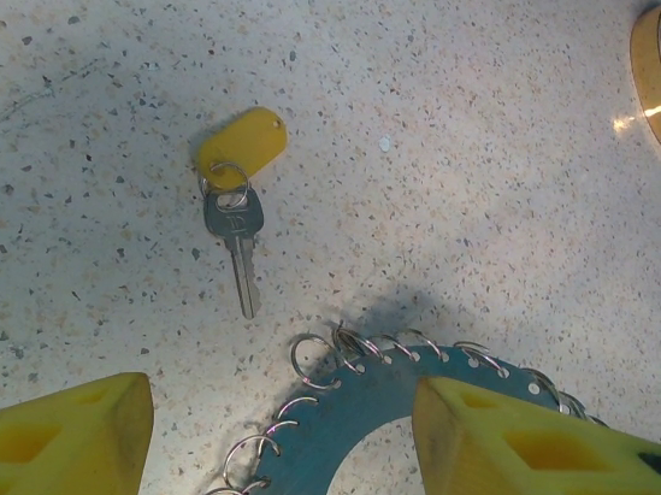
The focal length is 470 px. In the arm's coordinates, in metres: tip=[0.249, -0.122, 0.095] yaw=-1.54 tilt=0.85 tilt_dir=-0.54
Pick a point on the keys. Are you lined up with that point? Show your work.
Keys: at (232, 213)
Spot straight below the gripper: (155, 368)
Offset right in the image ≈ 0.027 m
Offset up in the image ≈ 0.059 m
Image right, in the arm's axes = (cos(yaw), sin(yaw)) = (cos(-1.54), sin(-1.54)) = (0.031, -1.000)
Image up, in the arm's axes = (-sin(yaw), cos(yaw)) = (1.000, 0.031)
Move = offset right · image right + offset up · image up = 0.027 · (0.031, -1.000) + 0.059 · (1.000, 0.031) = (0.060, -0.025) m
Goal = tip + move = (0.249, -0.122) + (0.060, -0.025) = (0.309, -0.147) m
Distance to move = √(0.060² + (-0.025)²) = 0.065 m
Lined up (within 0.02 m)? 0.065 ≥ 0.02, so no
